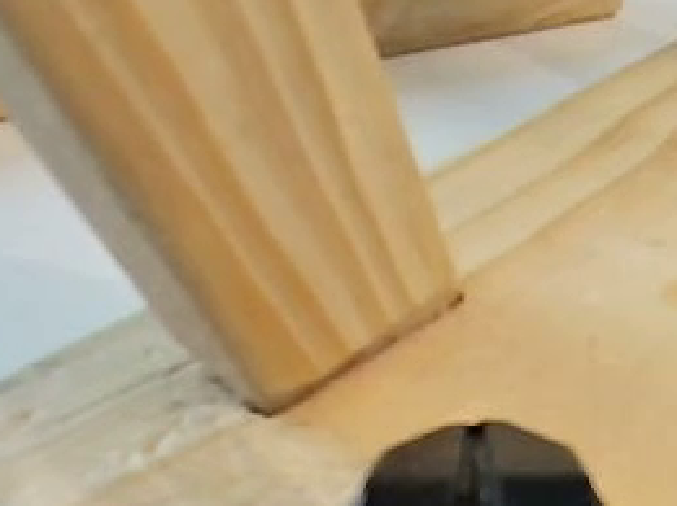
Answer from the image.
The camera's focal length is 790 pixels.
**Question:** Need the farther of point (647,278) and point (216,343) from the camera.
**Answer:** point (647,278)

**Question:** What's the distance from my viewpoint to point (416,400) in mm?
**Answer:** 114 mm

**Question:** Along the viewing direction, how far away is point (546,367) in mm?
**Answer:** 117 mm

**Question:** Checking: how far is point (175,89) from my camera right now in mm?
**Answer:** 103 mm

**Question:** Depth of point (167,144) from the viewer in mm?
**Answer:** 103 mm

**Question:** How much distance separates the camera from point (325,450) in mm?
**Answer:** 107 mm

